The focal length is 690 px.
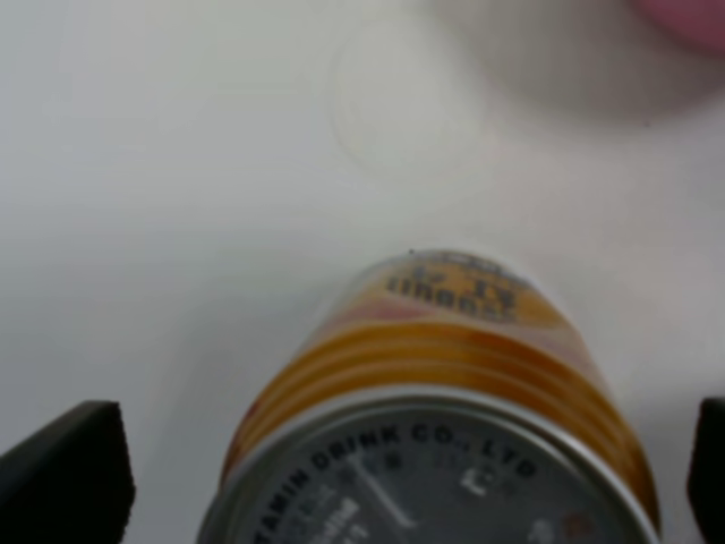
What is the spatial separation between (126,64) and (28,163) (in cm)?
3.1

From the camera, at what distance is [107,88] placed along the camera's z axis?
0.145 meters

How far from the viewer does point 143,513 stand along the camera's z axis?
15.9 centimetres

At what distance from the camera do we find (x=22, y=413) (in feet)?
0.520

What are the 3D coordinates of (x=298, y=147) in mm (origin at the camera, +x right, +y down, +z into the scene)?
(-13, -25, 142)

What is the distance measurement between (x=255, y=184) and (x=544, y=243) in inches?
2.38

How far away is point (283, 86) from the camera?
14.1cm

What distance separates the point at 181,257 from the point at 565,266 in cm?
8.0

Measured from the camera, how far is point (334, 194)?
143mm

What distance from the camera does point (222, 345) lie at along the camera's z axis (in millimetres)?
151

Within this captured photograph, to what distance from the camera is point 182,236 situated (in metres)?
0.147

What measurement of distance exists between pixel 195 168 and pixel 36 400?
0.215ft

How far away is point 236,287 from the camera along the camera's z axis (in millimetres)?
148

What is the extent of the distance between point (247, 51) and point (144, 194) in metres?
0.037

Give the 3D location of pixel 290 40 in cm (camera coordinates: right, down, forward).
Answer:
(-1.4, -4.6, 13.9)

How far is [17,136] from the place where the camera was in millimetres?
149

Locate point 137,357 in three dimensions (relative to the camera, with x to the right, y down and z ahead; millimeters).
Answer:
(-50, 20, 154)

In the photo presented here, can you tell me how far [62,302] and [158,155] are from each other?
40mm
